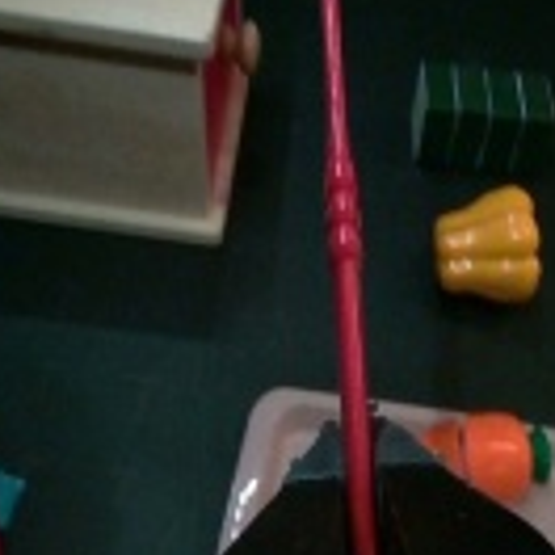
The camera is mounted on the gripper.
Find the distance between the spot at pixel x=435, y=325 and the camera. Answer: 37.4 cm
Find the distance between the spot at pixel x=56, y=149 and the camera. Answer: 37.1 cm
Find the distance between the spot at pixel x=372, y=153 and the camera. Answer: 44.4 cm
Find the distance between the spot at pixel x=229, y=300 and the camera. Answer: 37.4 cm
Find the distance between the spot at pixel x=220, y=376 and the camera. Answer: 35.0 cm
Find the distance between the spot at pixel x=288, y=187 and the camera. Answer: 42.0 cm
